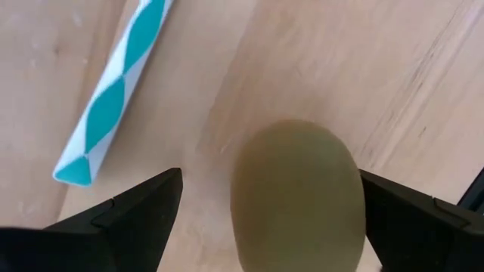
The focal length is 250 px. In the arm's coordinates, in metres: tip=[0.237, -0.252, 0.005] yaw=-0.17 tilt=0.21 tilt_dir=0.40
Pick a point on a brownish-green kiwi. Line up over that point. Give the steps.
Brownish-green kiwi: pixel (297, 192)
Going straight down, the gripper lands at: (266, 180)
Error right in the picture ≈ 0.004 m
Error up in the picture ≈ 0.007 m (measured parallel to the ground, though from here the point appears below the landing spot)
Picture right, in the arm's axes = (cos(yaw), sin(yaw)) = (cos(-0.17), sin(-0.17)) = (0.986, -0.169)
Picture up, in the arm's axes = (-sin(yaw), cos(yaw)) = (0.169, 0.986)
Move = error right * picture right + error up * picture up = 0.004 * (0.986, -0.169) + 0.007 * (0.169, 0.986) = (0.005, 0.006) m
New position = tip + move = (0.237, -0.252) + (0.005, 0.006) = (0.242, -0.246) m
Distance to move = sqrt(0.005^2 + 0.006^2) = 0.008 m
Lined up before moving (within 0.02 m)? 0.008 < 0.02, so yes
